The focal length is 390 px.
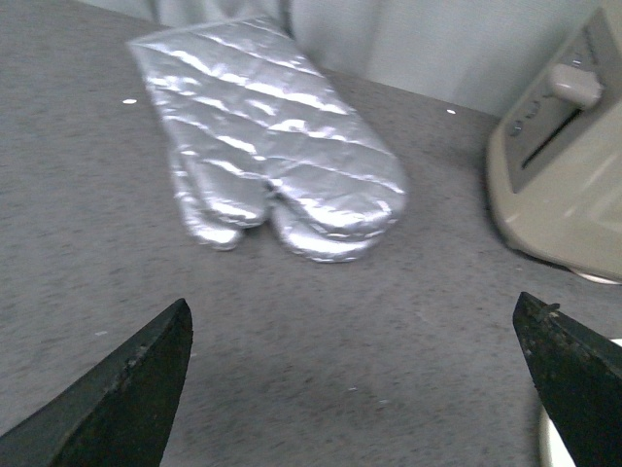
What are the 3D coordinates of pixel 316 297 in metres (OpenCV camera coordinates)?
(0.004, 0.043, 0.287)

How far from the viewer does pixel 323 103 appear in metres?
0.342

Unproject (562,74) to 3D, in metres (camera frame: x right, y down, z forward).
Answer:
(0.164, -0.107, 0.250)

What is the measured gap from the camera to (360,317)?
28.5 centimetres

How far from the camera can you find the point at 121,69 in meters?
0.377

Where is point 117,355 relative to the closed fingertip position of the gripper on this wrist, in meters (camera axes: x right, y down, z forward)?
(-0.049, 0.005, -0.025)

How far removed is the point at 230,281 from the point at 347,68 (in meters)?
0.281

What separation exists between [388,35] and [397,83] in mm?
56

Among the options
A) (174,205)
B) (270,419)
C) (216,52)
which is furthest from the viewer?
(216,52)

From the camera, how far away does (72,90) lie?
0.351 metres

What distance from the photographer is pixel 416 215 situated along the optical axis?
0.346 metres

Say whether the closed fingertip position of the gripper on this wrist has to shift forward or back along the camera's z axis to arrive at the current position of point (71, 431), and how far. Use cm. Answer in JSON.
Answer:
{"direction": "back", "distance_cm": 4.2}

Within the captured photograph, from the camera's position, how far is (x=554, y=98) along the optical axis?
0.284 meters

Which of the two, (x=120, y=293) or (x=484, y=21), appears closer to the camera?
(x=120, y=293)

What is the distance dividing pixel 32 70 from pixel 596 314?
546 mm

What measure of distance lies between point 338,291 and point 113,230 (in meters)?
0.174

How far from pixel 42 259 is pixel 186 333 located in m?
0.229

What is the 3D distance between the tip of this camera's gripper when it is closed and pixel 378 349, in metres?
0.186

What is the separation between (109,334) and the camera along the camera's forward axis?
0.247 meters

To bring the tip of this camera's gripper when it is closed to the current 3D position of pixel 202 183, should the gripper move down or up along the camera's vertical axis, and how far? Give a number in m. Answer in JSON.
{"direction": "up", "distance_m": 0.057}

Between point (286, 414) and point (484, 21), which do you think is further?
point (484, 21)

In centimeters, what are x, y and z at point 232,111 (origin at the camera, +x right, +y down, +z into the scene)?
(-6.6, -10.8, 32.8)

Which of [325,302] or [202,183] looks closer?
[202,183]

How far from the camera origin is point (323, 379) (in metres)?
0.256

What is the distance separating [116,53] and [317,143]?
0.242m

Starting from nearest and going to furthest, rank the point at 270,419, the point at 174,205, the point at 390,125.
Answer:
the point at 270,419 → the point at 174,205 → the point at 390,125

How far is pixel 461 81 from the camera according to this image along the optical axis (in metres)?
0.415
